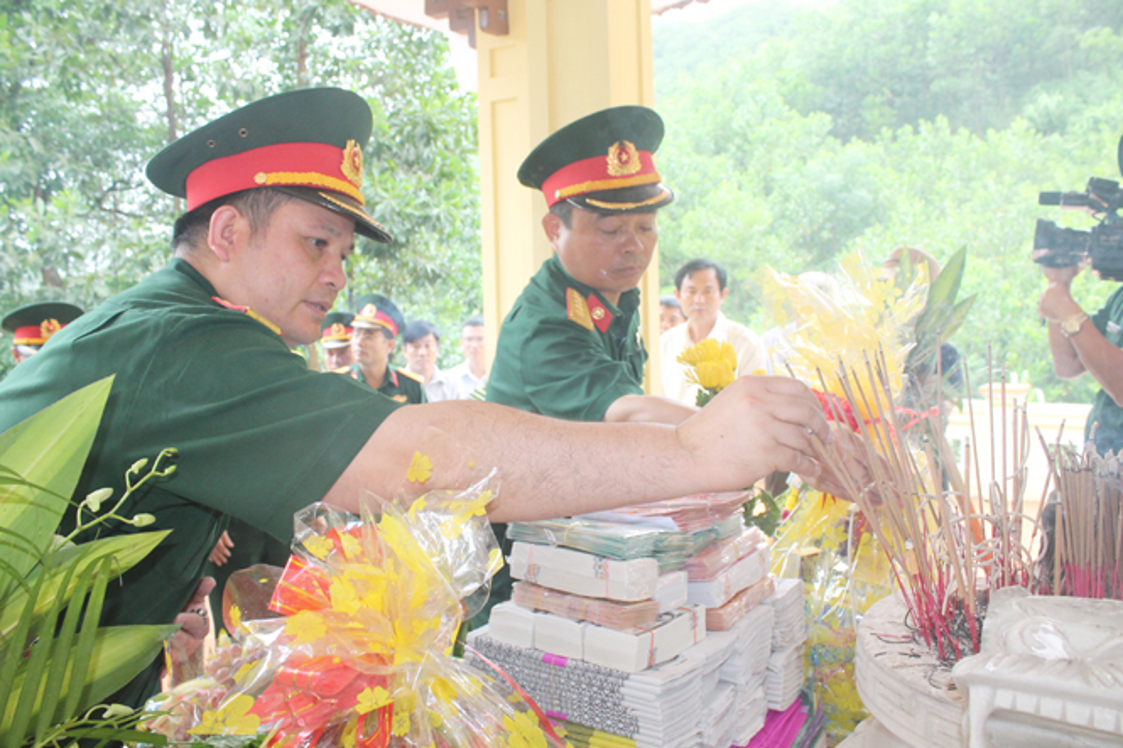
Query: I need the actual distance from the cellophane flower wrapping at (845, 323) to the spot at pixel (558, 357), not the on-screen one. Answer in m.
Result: about 0.523 meters
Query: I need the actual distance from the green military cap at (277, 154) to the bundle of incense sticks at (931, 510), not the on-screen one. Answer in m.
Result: about 0.848 meters
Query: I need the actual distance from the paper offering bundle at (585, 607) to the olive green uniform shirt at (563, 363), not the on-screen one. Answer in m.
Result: about 0.599 meters
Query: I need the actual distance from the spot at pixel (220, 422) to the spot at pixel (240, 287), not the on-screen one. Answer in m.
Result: about 0.269 meters
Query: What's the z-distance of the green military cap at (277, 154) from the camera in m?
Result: about 1.184 meters
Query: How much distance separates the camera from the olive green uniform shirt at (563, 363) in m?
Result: about 1.672 meters
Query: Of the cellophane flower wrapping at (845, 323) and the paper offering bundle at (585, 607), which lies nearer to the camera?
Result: the paper offering bundle
